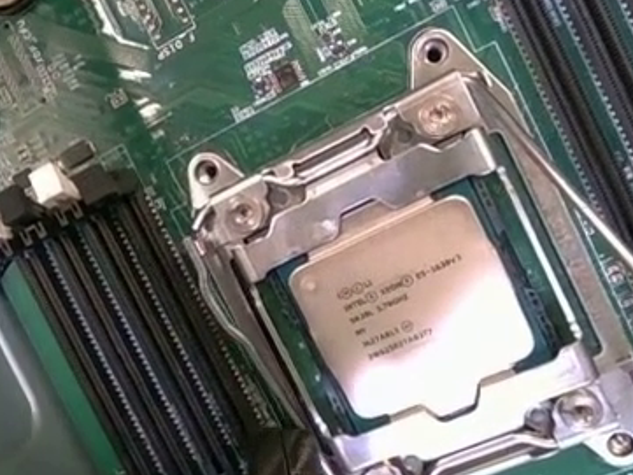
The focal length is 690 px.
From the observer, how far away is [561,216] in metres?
0.15

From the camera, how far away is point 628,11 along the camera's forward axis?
0.479 feet

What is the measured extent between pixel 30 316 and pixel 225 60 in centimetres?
8.1

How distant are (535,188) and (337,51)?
51 mm

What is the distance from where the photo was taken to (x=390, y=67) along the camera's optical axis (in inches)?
6.04

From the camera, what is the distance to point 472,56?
15.1cm

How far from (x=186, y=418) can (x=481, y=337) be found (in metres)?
0.07

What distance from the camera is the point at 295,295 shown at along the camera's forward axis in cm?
15.4

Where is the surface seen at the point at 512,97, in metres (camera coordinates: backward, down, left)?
(-0.150, -0.029, -0.040)

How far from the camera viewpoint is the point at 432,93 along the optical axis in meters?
0.15

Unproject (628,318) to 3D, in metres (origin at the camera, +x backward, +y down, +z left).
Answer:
(-0.155, 0.017, -0.066)

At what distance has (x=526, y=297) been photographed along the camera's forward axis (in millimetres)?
151

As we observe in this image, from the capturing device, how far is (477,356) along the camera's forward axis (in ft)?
0.50

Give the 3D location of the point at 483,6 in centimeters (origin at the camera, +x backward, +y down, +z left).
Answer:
(-15.0, -4.8, -3.4)

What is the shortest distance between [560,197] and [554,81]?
0.078ft

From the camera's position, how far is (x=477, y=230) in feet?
0.49

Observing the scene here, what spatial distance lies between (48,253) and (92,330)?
0.02m
